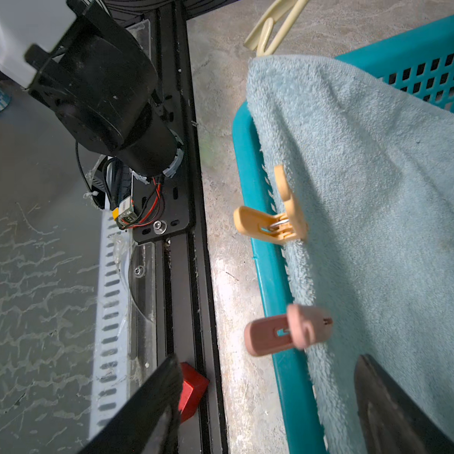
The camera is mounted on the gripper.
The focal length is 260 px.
Input: how much do i slide the jaws over and up or down so they're lined up on the pale-blue terry towel at x=384, y=220
[centimetres] Roughly is fine. Answer in JSON. Positive means right and down.
Output: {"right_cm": 9, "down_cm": -1}
Input: how much do i slide the jaws over and up or down so they're lined up on the red block at x=192, y=387
[centimetres] Roughly is fine. Answer in JSON. Count right and down as positive.
Output: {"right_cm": -6, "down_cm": 11}
Input: After a 8 cm push forward along its pointing axis, is the end effector still shy of the red block at x=192, y=387? Answer in JSON.
Output: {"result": false}
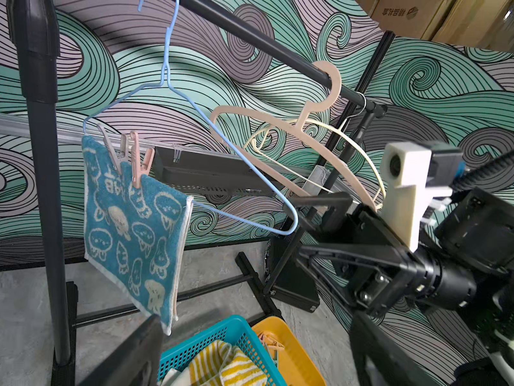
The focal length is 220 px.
Input: After a 10 cm push forward along its pointing axis, is the end effector still shy of the rack post at x=43, y=183? Answer in JSON.
Output: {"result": true}
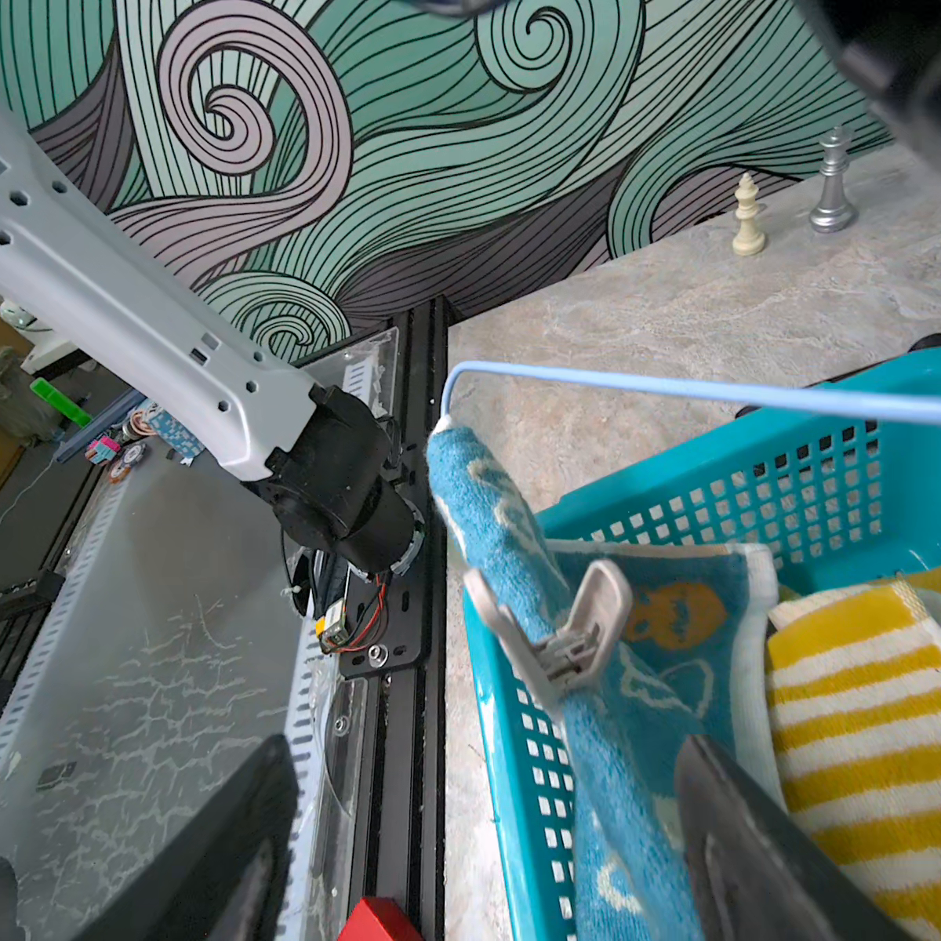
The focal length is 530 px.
Input: After a 20 cm push forward along its pointing axis, is the end effector still shy of the teal bunny towel at x=510, y=506? Answer in JSON.
Output: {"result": false}
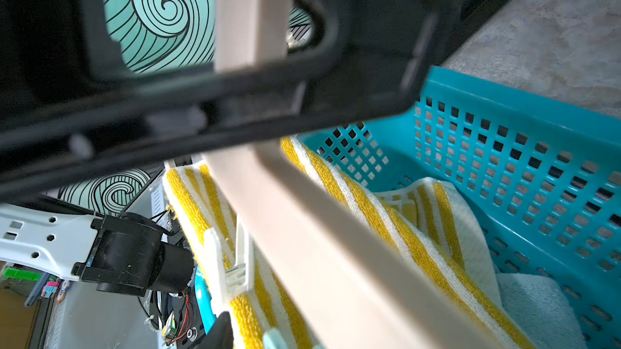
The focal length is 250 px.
Input: After a 3 cm push forward along its pointing axis, is the end effector still shy of the pale-blue terry towel at x=543, y=318? Answer in JSON.
Output: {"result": true}
